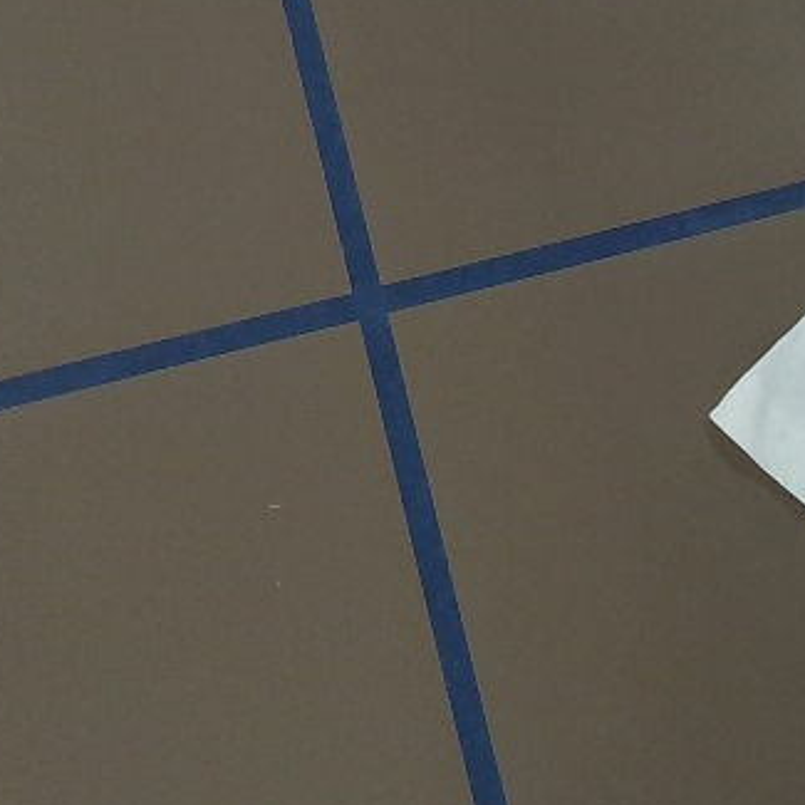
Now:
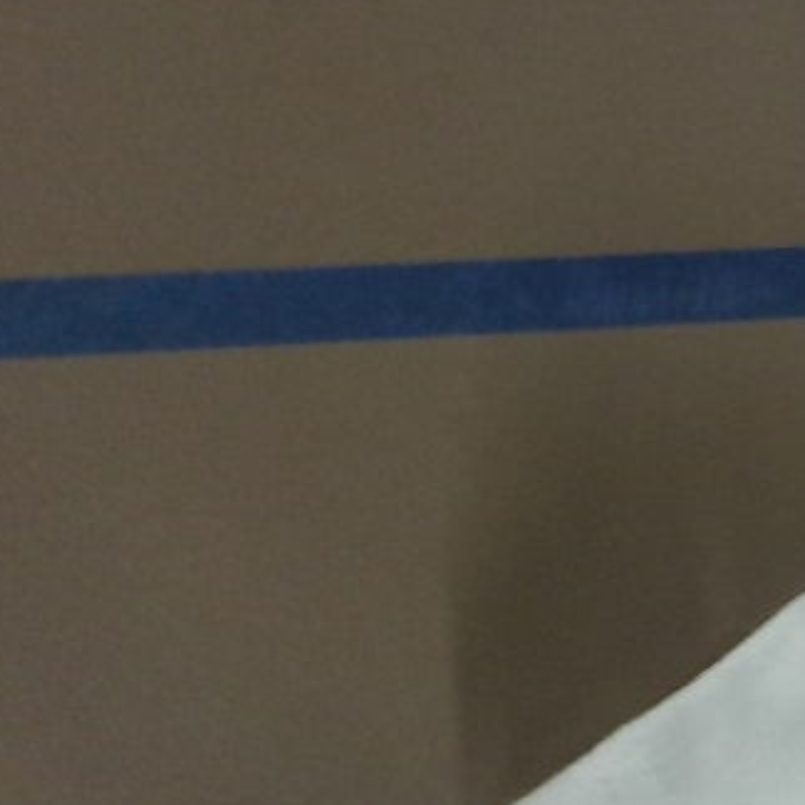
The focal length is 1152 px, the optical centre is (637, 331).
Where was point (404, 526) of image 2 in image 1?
[648, 315]
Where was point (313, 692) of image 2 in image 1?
[628, 380]
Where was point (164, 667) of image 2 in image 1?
[574, 379]
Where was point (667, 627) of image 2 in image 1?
[753, 336]
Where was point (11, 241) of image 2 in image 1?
[492, 240]
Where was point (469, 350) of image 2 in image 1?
[657, 248]
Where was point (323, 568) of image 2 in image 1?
[622, 334]
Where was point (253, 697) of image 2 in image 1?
[607, 385]
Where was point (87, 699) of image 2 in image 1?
[550, 395]
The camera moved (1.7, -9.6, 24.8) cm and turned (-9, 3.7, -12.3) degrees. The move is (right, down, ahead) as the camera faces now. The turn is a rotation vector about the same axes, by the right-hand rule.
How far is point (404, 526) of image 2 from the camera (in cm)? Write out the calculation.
Match in image 1: (648, 315)
Lens distortion: small
Corrected for the turn = (648, 315) rotated by (9, -3.7, 12.3) degrees = (596, 128)
Parallax in y = 128 - 526 = -398 px
Pixels from centre = 128 - 331 = -203 px
Depth = (focal length * move down - pixels from centre * move ahead) / parallax = (1152 * (-9.6) - (-203) * 24.8) / (-398) = (-11059.2 - (-5034.4)) / (-398) = -6024.8 / (-398) = 15.1 cm
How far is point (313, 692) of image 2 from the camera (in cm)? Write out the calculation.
Match in image 1: (628, 380)
Lens distortion: small
Corrected for the turn = (628, 380) rotated by (9, -3.7, 12.3) degrees = (563, 189)
Parallax in y = 189 - 692 = -503 px
Pixels from centre = 189 - 331 = -142 px
Depth = (focal length * move down - pixels from centre * move ahead) / parallax = (1152 * (-9.6) - (-142) * 24.8) / (-503) = (-11059.2 - (-3521.6)) / (-503) = -7537.6 / (-503) = 15.0 cm
